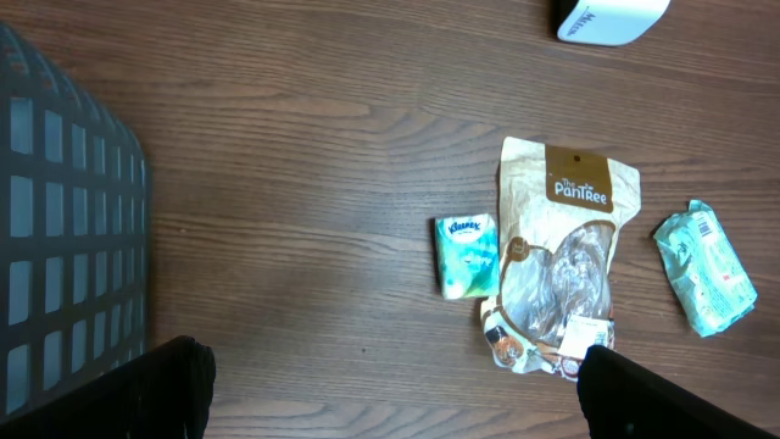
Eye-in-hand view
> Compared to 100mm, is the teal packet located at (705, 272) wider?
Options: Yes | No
No
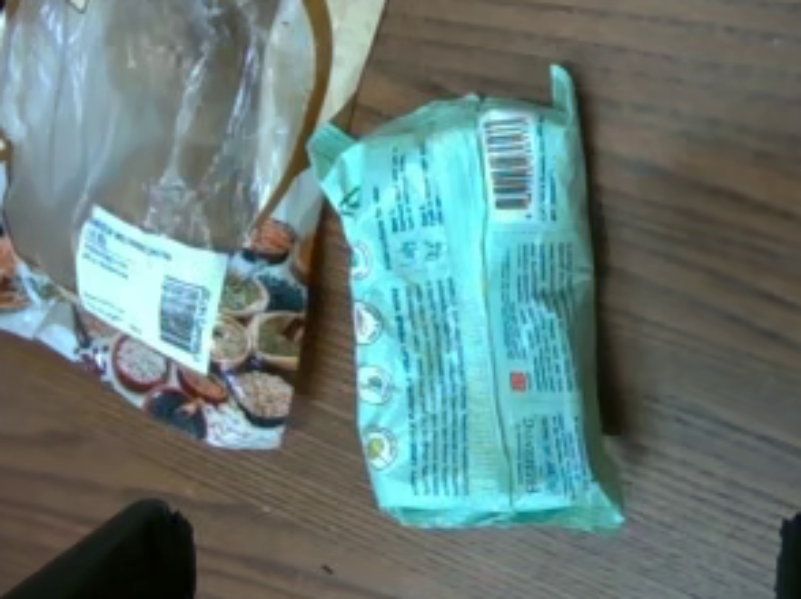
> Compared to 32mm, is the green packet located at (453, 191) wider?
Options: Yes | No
Yes
